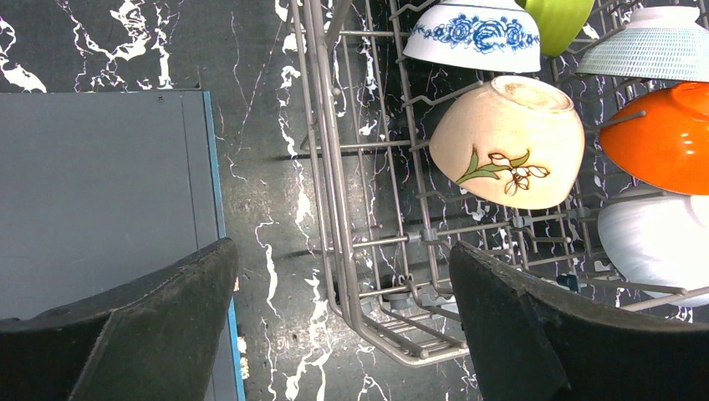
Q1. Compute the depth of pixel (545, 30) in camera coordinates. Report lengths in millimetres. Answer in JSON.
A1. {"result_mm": 339}

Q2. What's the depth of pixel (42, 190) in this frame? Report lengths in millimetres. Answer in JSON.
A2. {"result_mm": 241}

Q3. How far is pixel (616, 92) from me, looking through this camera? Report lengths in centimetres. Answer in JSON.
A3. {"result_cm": 46.3}

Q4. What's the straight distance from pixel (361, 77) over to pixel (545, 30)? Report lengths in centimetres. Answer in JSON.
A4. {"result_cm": 17.9}

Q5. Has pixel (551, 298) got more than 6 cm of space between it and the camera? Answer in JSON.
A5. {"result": true}

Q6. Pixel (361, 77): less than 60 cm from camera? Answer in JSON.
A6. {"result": true}

